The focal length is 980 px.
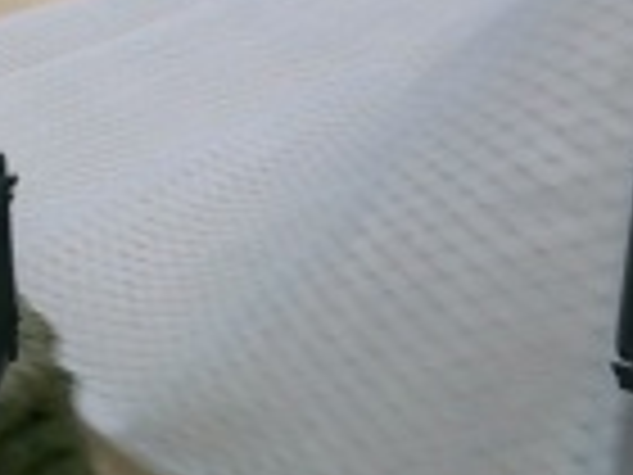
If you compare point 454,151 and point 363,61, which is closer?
point 454,151

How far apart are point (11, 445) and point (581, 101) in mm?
144

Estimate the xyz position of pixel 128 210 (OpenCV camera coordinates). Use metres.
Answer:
(-0.072, -0.011, 0.371)

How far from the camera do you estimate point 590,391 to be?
21.2cm

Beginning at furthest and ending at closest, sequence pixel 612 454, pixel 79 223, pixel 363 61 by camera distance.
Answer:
1. pixel 363 61
2. pixel 79 223
3. pixel 612 454

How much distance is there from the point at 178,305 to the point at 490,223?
138 millimetres

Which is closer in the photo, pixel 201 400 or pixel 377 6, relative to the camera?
pixel 201 400

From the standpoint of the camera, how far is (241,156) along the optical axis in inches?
15.72

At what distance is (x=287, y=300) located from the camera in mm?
254

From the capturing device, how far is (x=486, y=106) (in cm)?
23.8

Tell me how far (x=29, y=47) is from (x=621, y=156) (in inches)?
13.23

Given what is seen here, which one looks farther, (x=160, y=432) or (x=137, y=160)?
(x=137, y=160)

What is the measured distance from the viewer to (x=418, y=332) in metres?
0.230

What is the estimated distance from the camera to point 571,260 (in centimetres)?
21.7

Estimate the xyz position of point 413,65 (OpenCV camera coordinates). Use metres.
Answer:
(0.044, -0.080, 0.456)

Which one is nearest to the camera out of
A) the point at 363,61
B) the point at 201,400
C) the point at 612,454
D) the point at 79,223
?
the point at 612,454

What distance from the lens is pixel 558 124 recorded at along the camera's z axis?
22.6cm

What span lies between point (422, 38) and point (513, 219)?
0.269 meters

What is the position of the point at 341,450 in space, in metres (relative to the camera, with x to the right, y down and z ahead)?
(0.005, 0.049, 0.237)

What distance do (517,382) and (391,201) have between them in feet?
0.176

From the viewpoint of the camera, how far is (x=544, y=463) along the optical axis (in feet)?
0.707

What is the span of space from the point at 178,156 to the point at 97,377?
122 millimetres

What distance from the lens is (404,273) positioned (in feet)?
0.771
